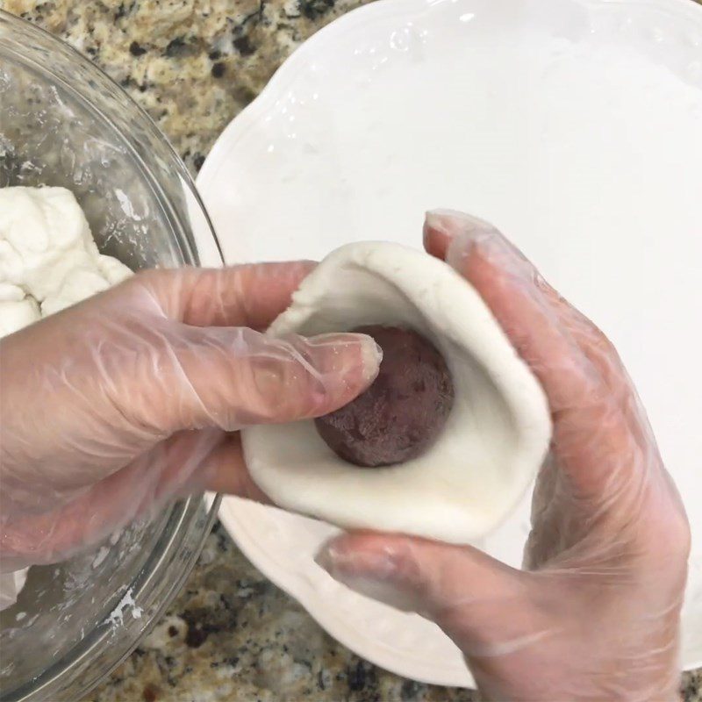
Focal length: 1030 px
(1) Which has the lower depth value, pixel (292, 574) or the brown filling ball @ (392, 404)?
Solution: the brown filling ball @ (392, 404)
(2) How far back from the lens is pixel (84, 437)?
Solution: 26.6 cm
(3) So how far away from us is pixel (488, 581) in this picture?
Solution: 27.0 cm
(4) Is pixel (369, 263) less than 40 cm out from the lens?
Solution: yes
